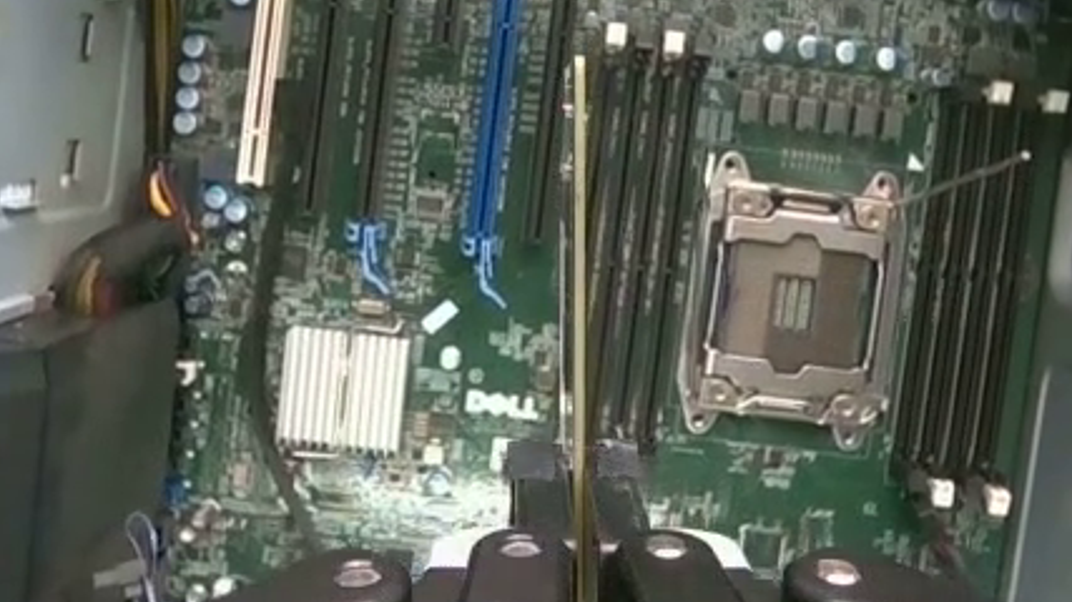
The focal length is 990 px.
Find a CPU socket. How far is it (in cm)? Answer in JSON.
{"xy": [797, 269], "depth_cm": 36.1}
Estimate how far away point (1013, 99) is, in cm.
34.6
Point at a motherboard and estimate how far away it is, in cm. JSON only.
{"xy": [824, 58], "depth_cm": 36.1}
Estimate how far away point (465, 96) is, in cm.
36.2
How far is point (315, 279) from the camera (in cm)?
36.3
